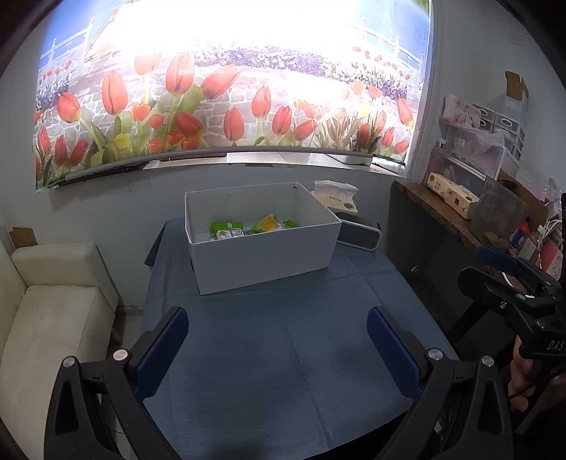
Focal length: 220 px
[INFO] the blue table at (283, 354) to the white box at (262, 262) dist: 16.7cm.
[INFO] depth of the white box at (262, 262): 39.5cm.
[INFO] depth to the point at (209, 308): 36.3cm.
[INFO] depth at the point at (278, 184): 54.2cm.
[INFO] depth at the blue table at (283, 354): 31.1cm.
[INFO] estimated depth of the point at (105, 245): 65.9cm.
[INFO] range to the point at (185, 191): 64.2cm.
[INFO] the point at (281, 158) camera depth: 72.3cm.
